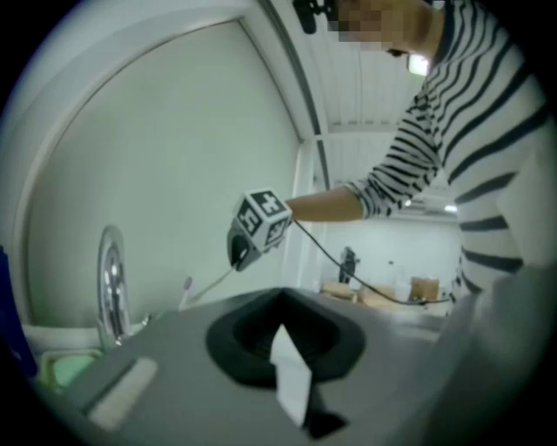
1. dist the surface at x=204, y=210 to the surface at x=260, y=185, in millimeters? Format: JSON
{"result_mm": 455}
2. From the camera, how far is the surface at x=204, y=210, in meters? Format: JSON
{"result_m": 0.478}
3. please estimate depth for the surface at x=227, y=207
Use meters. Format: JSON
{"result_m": 0.593}
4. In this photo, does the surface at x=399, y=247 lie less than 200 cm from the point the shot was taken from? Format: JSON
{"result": false}
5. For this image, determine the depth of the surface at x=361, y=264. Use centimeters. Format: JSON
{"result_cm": 360.2}
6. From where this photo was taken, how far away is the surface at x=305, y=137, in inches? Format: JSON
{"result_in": 62.0}
